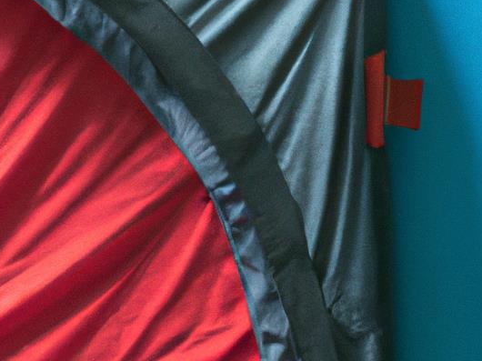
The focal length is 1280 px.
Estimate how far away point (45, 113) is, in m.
0.94
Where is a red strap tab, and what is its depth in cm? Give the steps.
Position in the image: (389, 101)
Endpoints: (380, 51), (383, 145)
Span in the image = √((383 − 380)² + (145 − 51)²) = 94 px
True span ≈ 7.9 cm
Distance = focal length × true span ÷ span in the image = 1280 × 7.9 ÷ 94 = 107.6 cm
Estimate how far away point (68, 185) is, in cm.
95.8
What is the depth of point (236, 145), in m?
0.93
